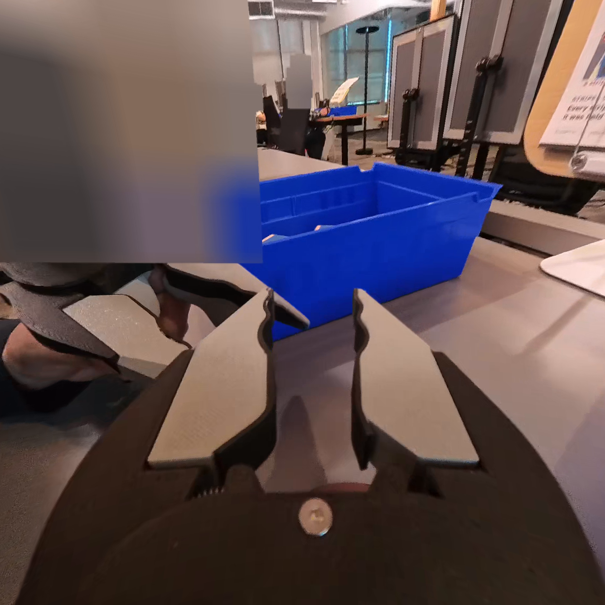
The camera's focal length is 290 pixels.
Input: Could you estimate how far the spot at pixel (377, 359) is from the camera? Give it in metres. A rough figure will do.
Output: 0.09 m
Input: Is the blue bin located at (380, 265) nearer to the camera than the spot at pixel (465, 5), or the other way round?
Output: the blue bin located at (380, 265)
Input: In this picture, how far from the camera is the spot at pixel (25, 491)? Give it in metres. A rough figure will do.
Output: 0.18 m
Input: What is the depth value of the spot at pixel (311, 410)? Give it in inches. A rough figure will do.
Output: 8 in
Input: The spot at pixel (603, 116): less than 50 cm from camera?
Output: yep
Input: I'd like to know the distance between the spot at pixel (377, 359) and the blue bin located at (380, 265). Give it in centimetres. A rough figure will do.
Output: 20 cm
